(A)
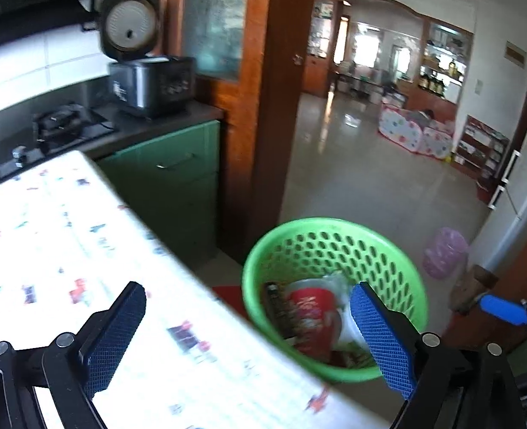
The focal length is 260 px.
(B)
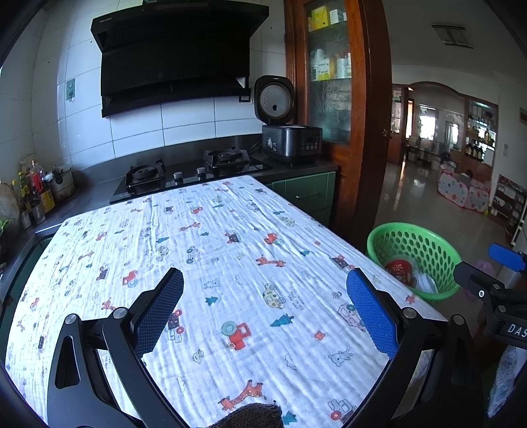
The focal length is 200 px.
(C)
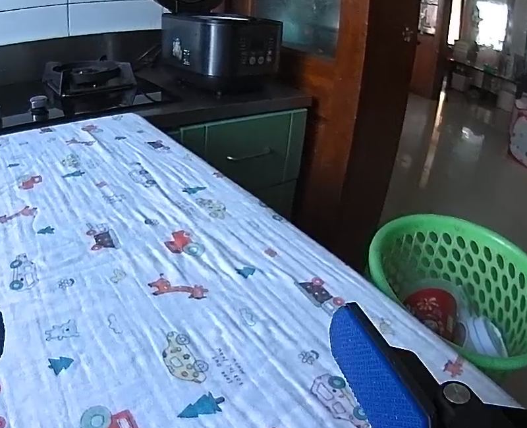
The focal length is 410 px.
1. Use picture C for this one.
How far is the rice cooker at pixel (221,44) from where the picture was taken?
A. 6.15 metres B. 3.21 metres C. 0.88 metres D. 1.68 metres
C.
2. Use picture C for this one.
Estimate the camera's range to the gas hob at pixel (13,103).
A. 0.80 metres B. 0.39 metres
A.
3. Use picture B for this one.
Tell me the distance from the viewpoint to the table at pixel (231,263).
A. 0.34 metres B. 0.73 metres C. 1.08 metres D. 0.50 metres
A.
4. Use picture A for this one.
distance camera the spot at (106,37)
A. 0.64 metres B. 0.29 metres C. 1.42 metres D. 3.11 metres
A.
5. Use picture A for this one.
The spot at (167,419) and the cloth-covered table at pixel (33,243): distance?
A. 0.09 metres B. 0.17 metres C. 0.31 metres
C.
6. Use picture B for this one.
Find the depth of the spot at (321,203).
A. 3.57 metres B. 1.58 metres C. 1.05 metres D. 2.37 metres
C.
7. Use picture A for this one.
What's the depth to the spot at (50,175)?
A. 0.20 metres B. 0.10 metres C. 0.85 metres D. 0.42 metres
D.
